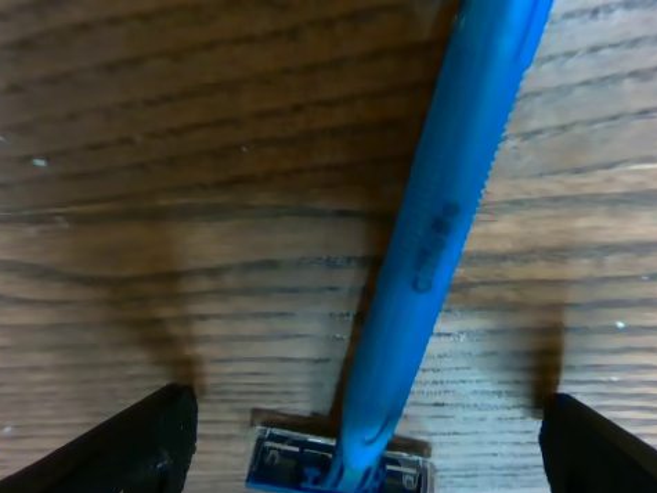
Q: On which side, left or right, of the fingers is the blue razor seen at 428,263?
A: Relative to the gripper, the blue razor seen at 428,263 is on the right.
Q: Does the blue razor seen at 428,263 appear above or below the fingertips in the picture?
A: The blue razor seen at 428,263 appears above the fingertips in the picture.
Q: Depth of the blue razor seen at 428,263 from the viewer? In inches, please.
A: The camera sees the blue razor seen at 428,263 at a depth of 2.9 inches.
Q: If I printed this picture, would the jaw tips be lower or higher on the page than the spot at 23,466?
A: The jaw tips are higher in the picture.
